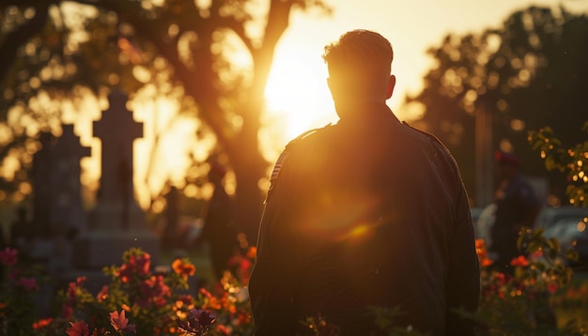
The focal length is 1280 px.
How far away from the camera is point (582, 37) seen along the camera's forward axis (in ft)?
198

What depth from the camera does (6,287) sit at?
27.3 ft

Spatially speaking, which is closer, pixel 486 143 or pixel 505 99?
pixel 486 143

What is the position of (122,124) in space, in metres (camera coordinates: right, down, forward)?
(-2.04, -0.52, 15.20)

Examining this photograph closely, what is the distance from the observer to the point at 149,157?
66688 millimetres

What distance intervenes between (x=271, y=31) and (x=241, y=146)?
103 inches

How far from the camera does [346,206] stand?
387cm

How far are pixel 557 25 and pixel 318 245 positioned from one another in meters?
69.9

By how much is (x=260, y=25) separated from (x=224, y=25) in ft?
17.0

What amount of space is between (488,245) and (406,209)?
8233 mm

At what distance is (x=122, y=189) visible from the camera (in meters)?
17.4

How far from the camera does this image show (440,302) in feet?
12.8

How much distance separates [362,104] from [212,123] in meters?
20.2

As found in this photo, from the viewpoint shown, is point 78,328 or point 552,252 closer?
point 78,328

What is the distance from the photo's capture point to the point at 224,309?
300 inches

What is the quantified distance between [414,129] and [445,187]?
0.21 metres

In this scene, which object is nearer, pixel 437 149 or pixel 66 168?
pixel 437 149

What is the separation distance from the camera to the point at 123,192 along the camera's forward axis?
56.8ft

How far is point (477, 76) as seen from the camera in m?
76.2

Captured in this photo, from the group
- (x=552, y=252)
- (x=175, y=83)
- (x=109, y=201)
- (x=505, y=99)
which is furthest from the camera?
(x=505, y=99)

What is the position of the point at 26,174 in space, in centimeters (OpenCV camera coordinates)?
(-1430, 33, 6838)

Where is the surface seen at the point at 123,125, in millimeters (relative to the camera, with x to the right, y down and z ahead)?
(-2020, -506, 15133)

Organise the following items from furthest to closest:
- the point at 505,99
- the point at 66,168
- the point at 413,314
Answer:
1. the point at 505,99
2. the point at 66,168
3. the point at 413,314
